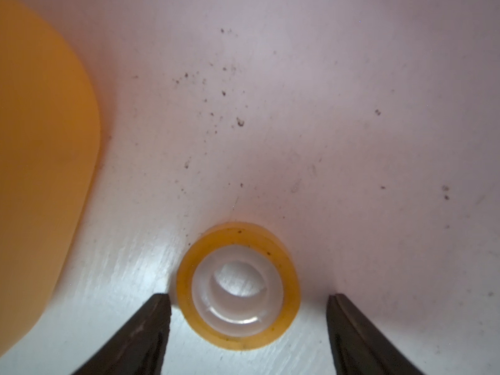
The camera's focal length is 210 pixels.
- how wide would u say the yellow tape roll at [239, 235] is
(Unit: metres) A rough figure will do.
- Just about 0.05 metres.
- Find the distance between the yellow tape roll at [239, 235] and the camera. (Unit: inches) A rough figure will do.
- Looks like 3 inches.
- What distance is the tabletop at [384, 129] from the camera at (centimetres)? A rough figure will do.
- Roughly 8 centimetres from the viewpoint.
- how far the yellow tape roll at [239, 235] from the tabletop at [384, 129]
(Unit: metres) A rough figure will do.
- ~0.07 metres
